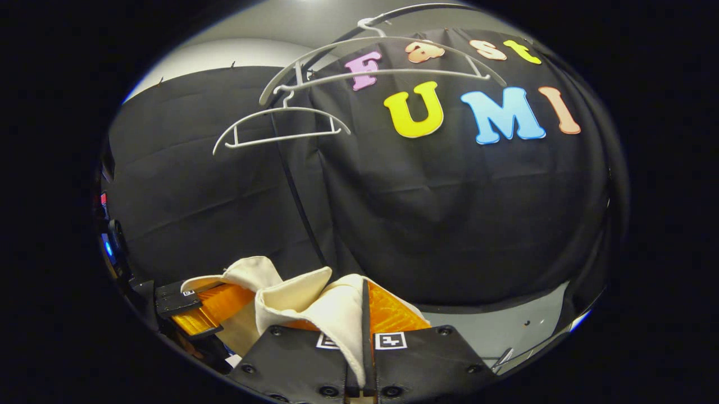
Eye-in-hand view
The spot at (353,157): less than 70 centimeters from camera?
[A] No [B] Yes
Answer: A
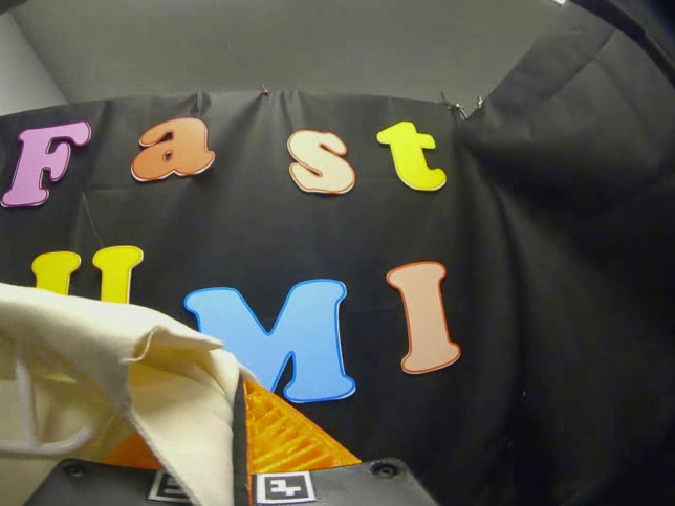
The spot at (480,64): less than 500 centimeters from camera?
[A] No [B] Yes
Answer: B
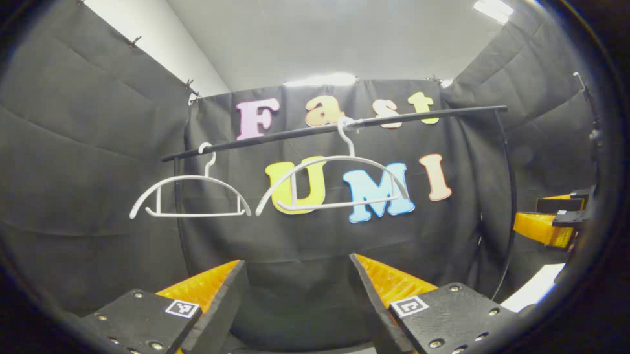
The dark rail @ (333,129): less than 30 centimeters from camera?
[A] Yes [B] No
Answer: B
